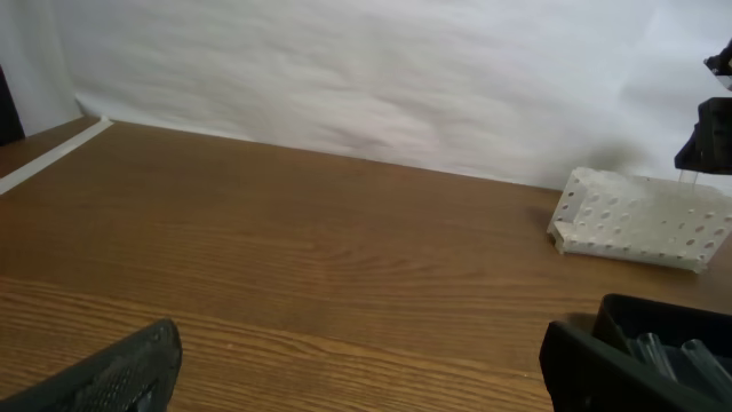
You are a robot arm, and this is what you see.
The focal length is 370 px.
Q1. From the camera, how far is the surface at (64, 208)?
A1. That's 420 millimetres.

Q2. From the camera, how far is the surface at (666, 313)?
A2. That's 320 millimetres.

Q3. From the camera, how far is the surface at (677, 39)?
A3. That's 498 millimetres.

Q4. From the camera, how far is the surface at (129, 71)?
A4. That's 622 millimetres.

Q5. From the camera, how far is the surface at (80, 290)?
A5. That's 321 millimetres.

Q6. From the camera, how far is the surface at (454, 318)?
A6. That's 341 millimetres.

